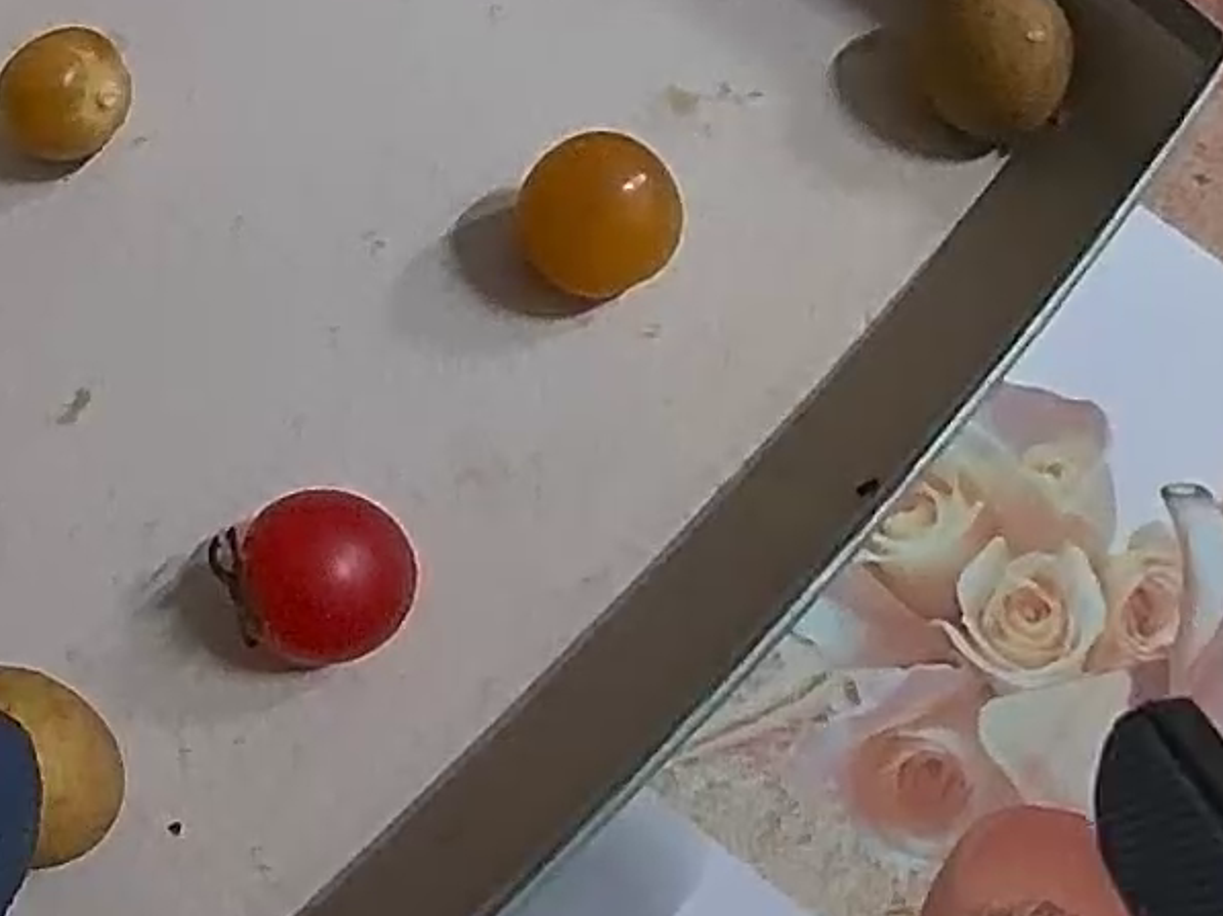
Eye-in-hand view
Prompt: Someone faces the lens and wants the round tan fruit seen at (76,755). Starting from the red cherry tomato seen at (326,570), which way should they reach, their left or right?
Response: right

Prompt: If you were aiming the camera, would you swing it left or right to put the round tan fruit seen at (76,755) dead centre?
Response: left

Prompt: Which side should I shove the red cherry tomato seen at (326,570) from, right or left, so it slides out of the frame across the closer side edge?
Response: right

